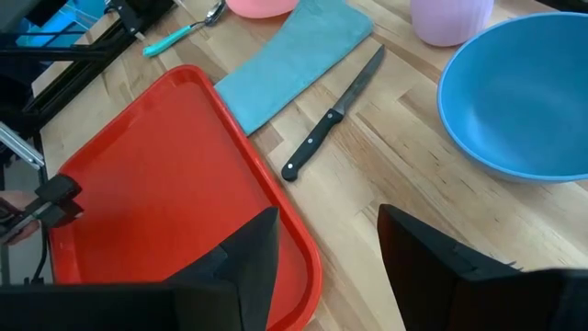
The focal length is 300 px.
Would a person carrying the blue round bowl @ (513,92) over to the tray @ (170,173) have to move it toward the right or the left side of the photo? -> left
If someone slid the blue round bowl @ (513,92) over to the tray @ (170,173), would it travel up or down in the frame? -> down
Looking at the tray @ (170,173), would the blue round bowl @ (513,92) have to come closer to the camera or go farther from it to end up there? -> farther
